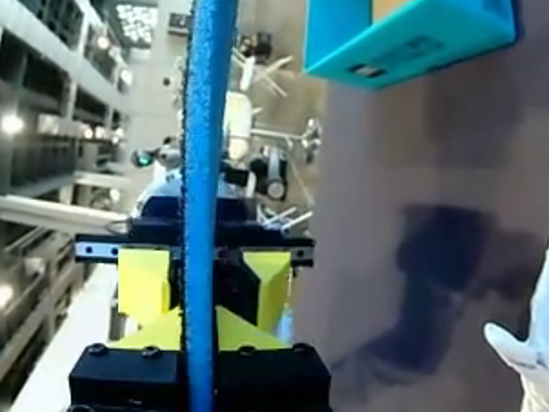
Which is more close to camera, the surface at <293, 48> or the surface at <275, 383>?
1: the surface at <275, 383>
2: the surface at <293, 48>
1

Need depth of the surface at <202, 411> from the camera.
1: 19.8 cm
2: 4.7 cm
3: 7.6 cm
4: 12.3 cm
3

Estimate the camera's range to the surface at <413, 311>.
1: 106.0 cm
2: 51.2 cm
2

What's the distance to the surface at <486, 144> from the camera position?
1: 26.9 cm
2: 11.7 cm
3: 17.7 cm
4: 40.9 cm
4

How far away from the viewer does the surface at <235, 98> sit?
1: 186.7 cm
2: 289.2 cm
2

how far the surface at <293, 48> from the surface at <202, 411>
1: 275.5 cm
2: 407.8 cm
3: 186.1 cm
2

